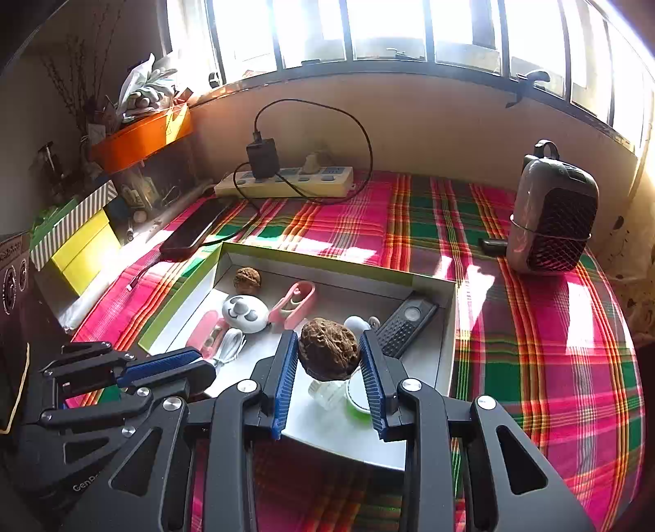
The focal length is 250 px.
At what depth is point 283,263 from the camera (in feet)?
0.815

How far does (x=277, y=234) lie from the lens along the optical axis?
1.049 ft

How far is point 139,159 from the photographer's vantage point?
0.352m

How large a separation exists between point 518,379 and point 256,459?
8.36 inches

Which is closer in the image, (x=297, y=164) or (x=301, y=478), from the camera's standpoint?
(x=301, y=478)

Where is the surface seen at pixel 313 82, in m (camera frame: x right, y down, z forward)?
(-0.024, -0.352, 0.364)

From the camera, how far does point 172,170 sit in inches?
18.13

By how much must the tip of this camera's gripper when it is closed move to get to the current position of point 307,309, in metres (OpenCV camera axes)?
(-0.018, -0.006, 0.090)

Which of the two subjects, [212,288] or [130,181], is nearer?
[212,288]

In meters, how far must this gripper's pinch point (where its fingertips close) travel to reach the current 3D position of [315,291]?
0.096

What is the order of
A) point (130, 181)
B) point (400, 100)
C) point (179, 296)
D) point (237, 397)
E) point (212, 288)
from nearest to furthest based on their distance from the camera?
point (237, 397)
point (179, 296)
point (212, 288)
point (400, 100)
point (130, 181)

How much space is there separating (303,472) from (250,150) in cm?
44.5

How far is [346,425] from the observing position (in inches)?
5.93

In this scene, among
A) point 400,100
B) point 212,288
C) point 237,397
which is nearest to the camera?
point 237,397

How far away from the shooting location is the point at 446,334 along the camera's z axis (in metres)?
0.181

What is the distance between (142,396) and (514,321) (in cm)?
28.9

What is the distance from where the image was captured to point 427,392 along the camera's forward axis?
7.4cm

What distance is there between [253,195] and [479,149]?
1.376ft

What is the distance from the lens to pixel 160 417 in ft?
0.184

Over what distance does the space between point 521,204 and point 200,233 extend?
1.335 feet

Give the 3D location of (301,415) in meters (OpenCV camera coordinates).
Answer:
(-0.018, 0.101, 0.159)

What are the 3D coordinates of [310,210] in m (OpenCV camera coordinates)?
(-0.024, -0.095, 0.365)

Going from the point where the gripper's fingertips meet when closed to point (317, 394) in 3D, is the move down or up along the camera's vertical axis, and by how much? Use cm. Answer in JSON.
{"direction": "down", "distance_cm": 4.1}

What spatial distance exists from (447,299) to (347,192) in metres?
0.250

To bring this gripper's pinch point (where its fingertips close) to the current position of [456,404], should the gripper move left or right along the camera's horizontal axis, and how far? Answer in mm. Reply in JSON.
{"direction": "right", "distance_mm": 44}

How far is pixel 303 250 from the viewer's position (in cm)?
28.5

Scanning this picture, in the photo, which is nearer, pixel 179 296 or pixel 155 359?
pixel 155 359
